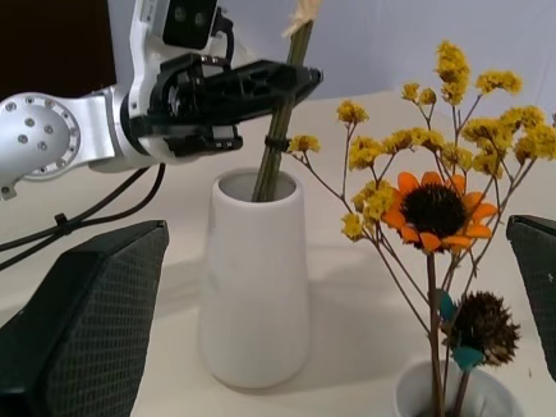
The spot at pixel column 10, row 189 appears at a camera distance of 32.3 centimetres.
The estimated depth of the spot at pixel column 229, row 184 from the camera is 30.3 centimetres.
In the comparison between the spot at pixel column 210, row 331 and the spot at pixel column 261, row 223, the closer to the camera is the spot at pixel column 261, row 223.
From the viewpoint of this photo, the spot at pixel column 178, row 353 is 36.2 centimetres away.
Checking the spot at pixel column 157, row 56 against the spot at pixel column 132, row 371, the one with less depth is the spot at pixel column 132, row 371.
